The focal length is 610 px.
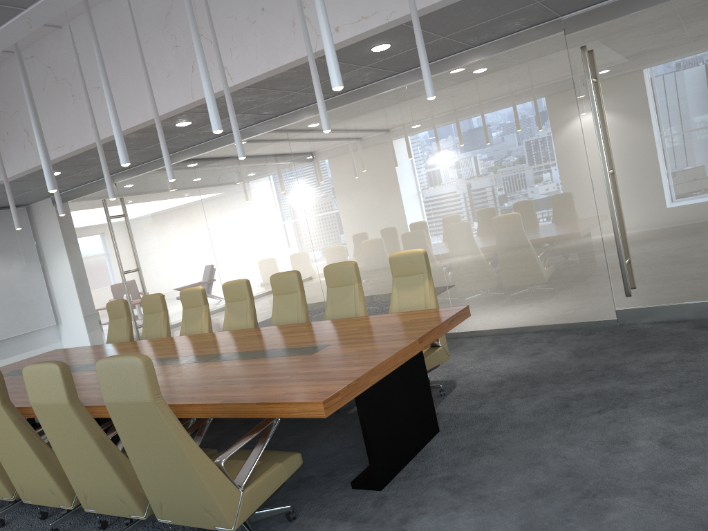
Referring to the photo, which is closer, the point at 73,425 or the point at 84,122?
the point at 73,425

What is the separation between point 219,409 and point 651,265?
16.7ft

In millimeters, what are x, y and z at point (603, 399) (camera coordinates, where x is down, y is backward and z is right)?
(1084, -4966, 2019)

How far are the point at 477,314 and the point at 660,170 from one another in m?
2.71

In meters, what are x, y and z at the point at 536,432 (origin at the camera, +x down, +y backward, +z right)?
(1.26, -4.61, 1.38)

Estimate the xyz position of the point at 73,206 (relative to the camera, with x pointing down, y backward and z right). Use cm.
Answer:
(-114, -1186, -542)

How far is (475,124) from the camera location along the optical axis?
24.4 ft

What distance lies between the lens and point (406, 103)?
7.86 metres

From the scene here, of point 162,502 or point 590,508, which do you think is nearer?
point 590,508

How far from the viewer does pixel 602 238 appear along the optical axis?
6.93 meters

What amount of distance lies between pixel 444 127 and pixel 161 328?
4605 mm

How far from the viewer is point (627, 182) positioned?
672 centimetres

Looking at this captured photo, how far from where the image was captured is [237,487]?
11.8 feet

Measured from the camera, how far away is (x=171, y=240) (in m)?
10.6

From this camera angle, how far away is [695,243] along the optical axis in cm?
648

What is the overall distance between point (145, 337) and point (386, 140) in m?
4.27

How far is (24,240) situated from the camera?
12393 mm

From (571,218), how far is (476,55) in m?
2.22

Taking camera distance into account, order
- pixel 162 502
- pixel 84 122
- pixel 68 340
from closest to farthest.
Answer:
pixel 162 502 < pixel 84 122 < pixel 68 340

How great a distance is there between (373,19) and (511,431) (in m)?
3.74

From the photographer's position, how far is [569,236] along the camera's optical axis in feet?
23.3

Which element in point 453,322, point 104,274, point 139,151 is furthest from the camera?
point 104,274

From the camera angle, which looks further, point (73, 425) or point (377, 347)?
point (377, 347)
